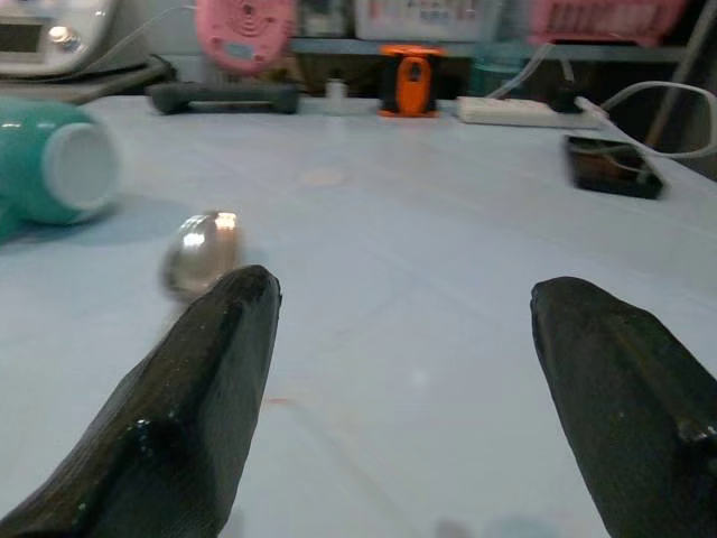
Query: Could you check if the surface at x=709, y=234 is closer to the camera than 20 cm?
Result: no
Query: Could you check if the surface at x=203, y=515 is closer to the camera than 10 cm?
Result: yes
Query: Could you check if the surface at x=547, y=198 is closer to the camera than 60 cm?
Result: yes
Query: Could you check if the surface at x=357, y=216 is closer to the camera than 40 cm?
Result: yes
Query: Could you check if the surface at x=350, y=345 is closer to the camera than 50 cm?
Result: yes
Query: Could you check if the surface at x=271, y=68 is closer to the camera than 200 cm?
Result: yes
